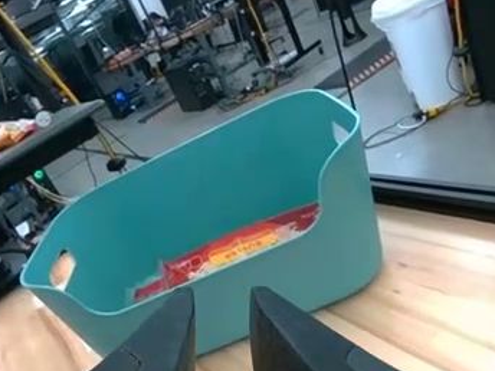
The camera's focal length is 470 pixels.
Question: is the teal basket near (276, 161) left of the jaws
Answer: No

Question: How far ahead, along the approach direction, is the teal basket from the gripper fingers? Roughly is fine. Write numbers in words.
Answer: Thirty-six centimetres

